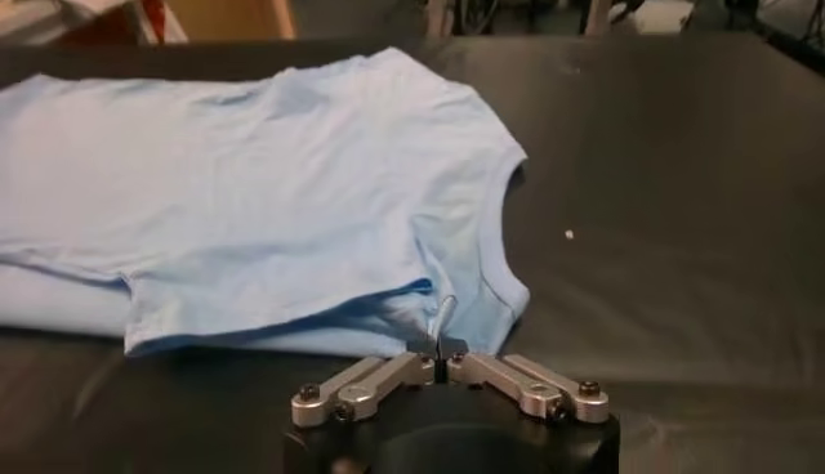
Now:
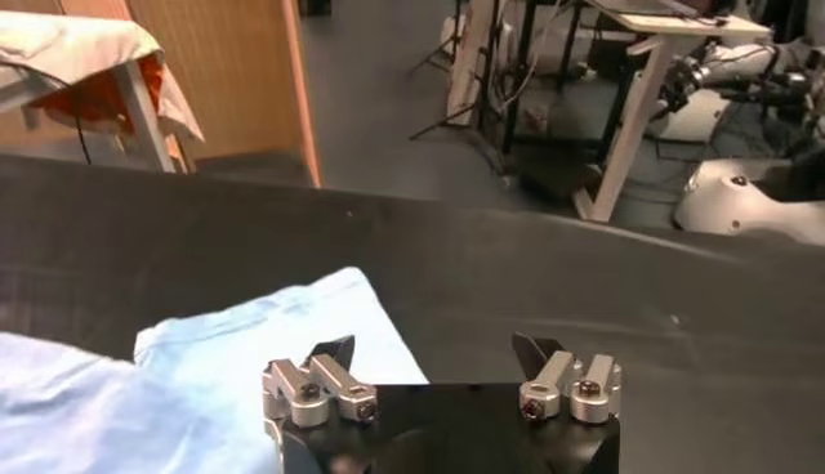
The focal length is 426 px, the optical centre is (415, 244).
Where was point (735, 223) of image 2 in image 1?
hidden
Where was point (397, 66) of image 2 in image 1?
out of view
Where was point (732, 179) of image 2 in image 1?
hidden
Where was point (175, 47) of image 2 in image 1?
out of view
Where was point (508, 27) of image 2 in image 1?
out of view
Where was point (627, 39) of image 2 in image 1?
out of view
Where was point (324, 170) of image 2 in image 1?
hidden
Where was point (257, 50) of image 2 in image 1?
out of view
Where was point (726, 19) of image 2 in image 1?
out of view
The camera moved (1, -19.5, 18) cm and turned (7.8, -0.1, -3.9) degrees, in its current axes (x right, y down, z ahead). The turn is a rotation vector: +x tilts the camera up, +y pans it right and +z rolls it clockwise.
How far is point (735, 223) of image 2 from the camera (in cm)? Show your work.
In image 1: hidden, so can't triangulate
Depth ≈ 144.7 cm
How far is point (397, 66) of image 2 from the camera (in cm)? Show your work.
In image 1: out of view, so can't triangulate
Depth ≈ 322.1 cm
